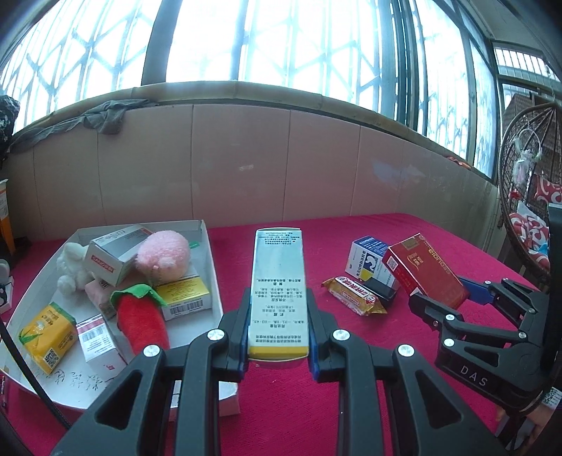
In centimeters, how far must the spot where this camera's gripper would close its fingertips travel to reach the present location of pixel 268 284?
4.1

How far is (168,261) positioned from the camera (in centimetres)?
19.3

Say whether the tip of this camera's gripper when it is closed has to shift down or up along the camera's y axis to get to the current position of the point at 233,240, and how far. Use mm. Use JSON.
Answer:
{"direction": "up", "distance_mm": 31}

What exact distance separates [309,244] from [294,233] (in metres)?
0.275

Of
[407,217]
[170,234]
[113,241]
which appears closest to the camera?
[113,241]

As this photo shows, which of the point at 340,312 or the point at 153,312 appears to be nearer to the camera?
the point at 153,312

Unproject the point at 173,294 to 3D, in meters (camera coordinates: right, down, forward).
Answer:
(-0.106, 0.057, 0.198)

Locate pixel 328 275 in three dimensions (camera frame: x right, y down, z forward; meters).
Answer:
(0.072, 0.053, 0.297)

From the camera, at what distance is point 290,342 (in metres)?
0.076

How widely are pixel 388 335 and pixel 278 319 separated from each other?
178mm

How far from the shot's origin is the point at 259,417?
0.117 meters

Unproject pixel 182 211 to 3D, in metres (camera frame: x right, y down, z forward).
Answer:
(-0.184, -0.052, 0.391)

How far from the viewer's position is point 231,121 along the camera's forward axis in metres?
0.356

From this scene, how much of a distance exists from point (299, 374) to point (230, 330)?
0.374 ft

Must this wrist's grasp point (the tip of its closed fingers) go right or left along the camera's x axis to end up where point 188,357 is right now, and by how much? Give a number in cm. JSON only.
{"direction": "left", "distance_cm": 3.0}

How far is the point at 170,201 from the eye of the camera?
14.72 inches

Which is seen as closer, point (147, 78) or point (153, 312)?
point (153, 312)

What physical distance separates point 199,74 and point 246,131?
310 millimetres

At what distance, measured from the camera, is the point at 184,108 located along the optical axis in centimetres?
31.2

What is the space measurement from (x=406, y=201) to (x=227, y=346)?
72.8cm

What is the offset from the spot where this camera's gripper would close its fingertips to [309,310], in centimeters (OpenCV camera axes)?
(1.4, -0.3, -4.1)

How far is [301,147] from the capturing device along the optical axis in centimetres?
42.6

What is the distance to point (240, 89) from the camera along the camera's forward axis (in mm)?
355

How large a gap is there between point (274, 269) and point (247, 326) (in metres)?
0.029

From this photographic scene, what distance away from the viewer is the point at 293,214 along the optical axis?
484 mm

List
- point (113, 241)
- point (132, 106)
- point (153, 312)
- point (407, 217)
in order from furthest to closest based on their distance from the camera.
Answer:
point (407, 217)
point (132, 106)
point (113, 241)
point (153, 312)

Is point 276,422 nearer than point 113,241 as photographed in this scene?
Yes
